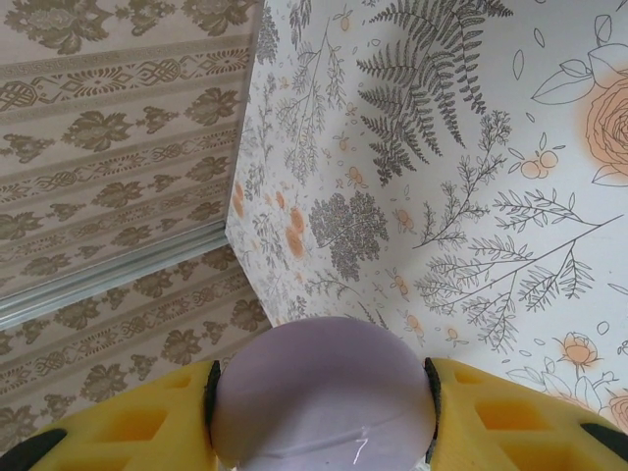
(1) So how far away from us is the charging case at x=324, y=412 in this picture?
Solution: 75 mm.
(2) So how far away from us is the spot at x=548, y=439 in this picture?
Solution: 58 mm.
(3) So how far away from us is the spot at x=37, y=23 in this picture?
Solution: 301 mm.
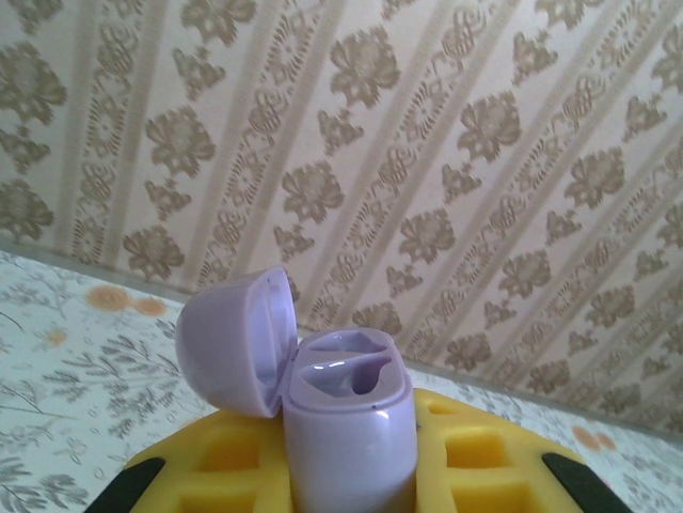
(4) So how far away from us is the spot at x=79, y=435 in this picture?
Solution: 300 mm.
(5) So how far away from us is the charging case at x=347, y=433 in this picture?
Solution: 57 mm.
(6) So how far away from us is the spot at x=157, y=423 in this picture?
Solution: 332 mm.
